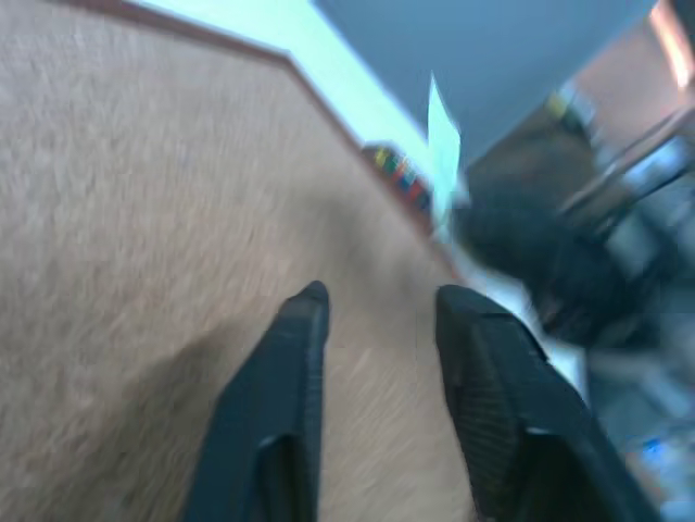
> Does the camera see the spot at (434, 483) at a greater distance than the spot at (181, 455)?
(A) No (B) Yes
B
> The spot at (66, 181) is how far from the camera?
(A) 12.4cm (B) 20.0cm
A
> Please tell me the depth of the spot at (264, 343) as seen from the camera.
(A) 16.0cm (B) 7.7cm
B
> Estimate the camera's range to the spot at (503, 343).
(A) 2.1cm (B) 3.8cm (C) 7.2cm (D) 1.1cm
C
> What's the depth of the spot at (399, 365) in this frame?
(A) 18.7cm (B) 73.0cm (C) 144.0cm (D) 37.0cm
A
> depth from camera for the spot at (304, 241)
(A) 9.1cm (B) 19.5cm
B
